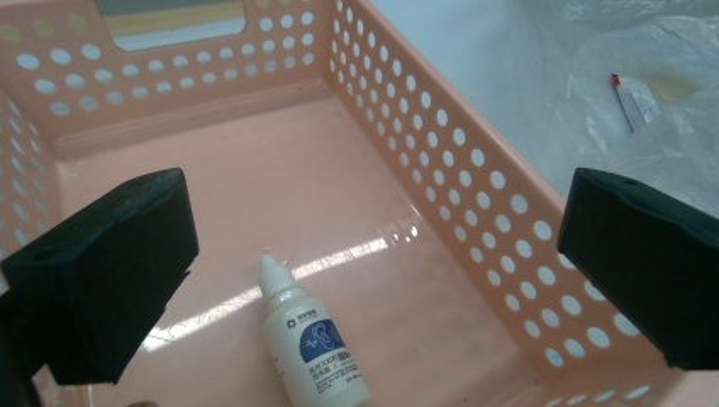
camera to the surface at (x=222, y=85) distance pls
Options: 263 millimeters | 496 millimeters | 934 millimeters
263 millimeters
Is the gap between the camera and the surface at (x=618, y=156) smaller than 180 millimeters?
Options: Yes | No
No
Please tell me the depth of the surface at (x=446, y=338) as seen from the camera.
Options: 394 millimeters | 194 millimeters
194 millimeters
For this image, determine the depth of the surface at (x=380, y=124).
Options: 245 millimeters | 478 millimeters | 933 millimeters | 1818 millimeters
245 millimeters
